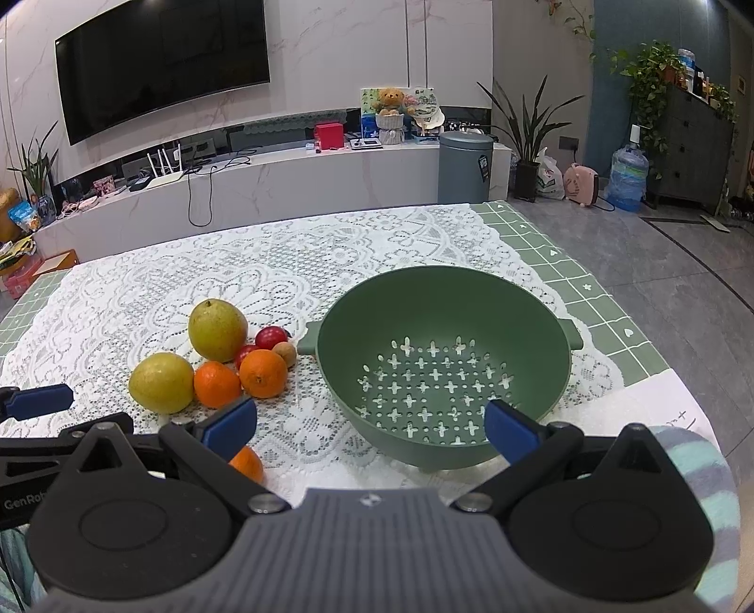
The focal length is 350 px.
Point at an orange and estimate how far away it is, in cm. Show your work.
Location: (263, 373)
Opposite edges: (263, 349), (263, 398)
Span in the image = 398 - 349 = 49 px
True span: about 4.4 cm
Depth = focal length * true span / span in the image = 350 * 4.4 / 49 = 31.4 cm
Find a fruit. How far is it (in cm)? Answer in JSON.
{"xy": [160, 384], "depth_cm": 27.2}
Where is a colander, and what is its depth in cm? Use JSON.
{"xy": [414, 350], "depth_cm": 35.9}
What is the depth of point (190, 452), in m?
0.070
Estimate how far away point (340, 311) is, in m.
0.300
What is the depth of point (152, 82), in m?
1.209
